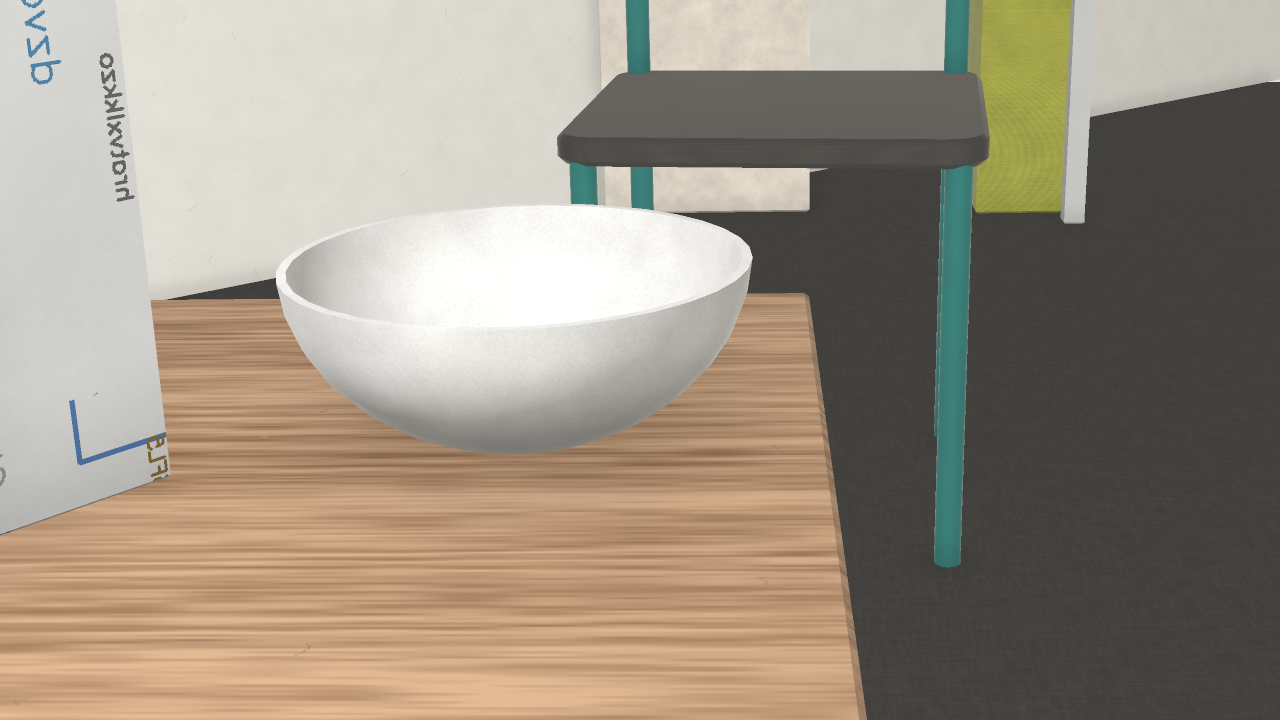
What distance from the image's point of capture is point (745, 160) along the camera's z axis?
70.89 inches

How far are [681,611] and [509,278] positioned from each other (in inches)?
8.38

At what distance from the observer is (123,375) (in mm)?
518

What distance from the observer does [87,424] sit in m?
0.51

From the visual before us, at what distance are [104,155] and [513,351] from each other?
0.13m

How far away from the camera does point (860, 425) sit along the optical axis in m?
2.32

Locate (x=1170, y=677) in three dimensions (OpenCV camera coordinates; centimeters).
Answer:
(49.3, 29.5, 167.4)

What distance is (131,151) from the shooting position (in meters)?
0.51

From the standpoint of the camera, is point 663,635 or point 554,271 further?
point 554,271

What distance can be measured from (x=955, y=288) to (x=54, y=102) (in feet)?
4.63

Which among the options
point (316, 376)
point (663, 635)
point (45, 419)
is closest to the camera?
point (663, 635)

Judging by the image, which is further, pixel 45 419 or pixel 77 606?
pixel 45 419

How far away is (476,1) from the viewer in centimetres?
317.0

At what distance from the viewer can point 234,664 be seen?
0.42m

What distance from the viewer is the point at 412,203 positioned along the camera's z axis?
319.2cm

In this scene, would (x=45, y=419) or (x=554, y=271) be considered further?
(x=554, y=271)

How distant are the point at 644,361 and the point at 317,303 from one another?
127mm

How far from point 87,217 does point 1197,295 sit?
254.8 cm

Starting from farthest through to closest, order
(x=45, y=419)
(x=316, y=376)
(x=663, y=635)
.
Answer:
(x=316, y=376) > (x=45, y=419) > (x=663, y=635)

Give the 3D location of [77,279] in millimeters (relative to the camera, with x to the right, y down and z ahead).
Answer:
(-156, -22, 501)

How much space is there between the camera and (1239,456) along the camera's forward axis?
2188 mm

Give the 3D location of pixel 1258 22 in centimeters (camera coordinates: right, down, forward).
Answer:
(154.7, -84.4, 450.9)

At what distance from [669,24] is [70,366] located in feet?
9.47
